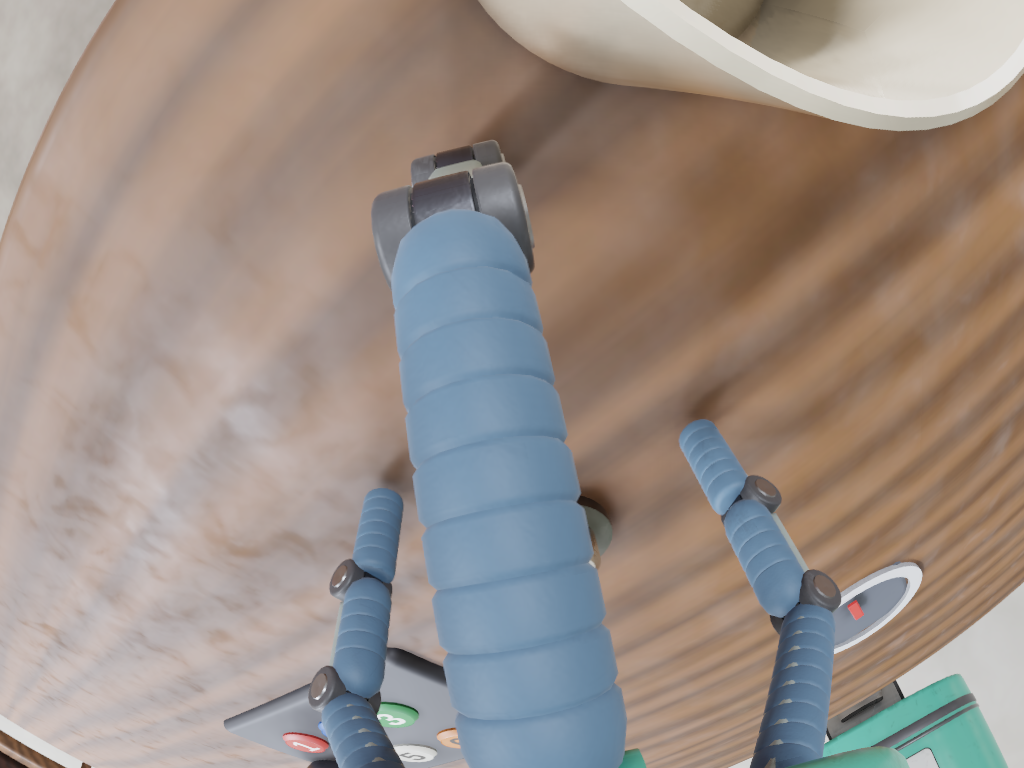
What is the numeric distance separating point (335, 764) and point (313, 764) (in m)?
0.023

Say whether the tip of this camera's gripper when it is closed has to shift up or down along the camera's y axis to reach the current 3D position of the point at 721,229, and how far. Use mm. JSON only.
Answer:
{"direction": "up", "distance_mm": 53}

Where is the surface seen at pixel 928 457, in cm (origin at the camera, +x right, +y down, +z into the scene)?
(23.8, 4.2, 23.0)

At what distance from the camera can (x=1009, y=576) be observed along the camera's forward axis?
373 millimetres

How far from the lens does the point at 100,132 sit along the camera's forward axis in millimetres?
118

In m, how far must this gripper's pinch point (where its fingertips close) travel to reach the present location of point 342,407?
0.065

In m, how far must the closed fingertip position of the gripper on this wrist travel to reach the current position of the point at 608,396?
0.034

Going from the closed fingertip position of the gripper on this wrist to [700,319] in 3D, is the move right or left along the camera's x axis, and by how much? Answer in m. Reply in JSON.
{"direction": "right", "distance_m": 0.063}

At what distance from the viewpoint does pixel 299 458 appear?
0.193 m

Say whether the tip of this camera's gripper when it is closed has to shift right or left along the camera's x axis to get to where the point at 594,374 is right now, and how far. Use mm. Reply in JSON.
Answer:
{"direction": "right", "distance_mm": 26}

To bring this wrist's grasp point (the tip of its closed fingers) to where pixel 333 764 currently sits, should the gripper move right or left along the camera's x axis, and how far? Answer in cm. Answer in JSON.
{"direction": "left", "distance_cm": 16.6}

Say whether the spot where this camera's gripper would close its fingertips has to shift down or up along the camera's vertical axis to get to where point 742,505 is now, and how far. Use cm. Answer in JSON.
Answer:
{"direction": "down", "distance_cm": 3.5}

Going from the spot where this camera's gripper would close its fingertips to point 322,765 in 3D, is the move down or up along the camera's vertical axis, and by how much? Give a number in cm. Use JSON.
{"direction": "down", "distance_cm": 34.6}

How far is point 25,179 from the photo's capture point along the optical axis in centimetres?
12.1

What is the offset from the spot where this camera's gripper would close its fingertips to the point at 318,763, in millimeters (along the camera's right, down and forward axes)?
(-181, 347, 193)

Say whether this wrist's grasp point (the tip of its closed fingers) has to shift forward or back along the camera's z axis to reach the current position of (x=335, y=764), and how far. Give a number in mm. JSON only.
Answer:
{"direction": "forward", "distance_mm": 194}

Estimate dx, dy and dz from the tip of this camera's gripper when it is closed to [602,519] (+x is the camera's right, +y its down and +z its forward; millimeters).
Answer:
(35, 54, 37)

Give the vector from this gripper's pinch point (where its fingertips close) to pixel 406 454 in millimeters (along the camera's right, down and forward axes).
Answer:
(-43, 24, 19)
